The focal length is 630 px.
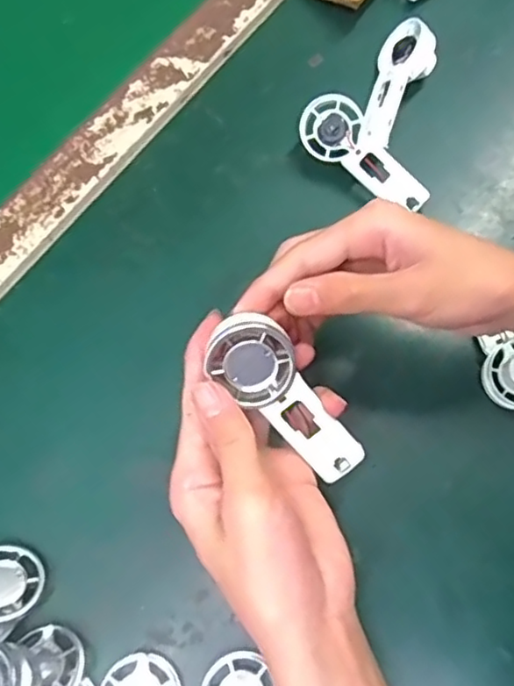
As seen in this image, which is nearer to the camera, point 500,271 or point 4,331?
point 500,271

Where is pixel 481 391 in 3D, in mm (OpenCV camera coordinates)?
(133, 29, 361)

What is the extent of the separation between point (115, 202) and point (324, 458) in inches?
8.58

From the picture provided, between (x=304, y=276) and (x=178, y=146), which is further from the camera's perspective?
(x=178, y=146)

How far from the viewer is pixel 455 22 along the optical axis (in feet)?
1.401

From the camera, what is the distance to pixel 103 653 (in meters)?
0.346

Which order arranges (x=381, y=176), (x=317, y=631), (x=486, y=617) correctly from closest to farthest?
1. (x=317, y=631)
2. (x=486, y=617)
3. (x=381, y=176)

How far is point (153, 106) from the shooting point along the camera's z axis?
43.7 centimetres

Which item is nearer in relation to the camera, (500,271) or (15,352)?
(500,271)

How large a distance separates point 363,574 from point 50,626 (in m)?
0.164

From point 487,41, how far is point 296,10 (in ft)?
0.454

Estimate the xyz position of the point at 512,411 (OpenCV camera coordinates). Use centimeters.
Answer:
(15.0, 4.0, 35.4)

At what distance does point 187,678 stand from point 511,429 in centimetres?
21.9

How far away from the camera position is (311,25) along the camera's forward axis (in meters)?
0.445

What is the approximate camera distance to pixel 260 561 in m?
0.254

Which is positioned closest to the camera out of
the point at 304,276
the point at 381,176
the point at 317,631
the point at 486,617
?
the point at 317,631

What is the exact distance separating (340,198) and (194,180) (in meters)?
0.095

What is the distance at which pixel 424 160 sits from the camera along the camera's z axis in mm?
405

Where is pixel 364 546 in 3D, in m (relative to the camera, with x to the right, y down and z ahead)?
(0.061, 0.113, 0.350)

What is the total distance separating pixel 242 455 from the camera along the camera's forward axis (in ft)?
0.893

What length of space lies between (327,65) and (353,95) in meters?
0.034

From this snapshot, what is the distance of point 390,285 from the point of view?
274mm

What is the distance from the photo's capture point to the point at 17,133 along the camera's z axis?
1.668 feet
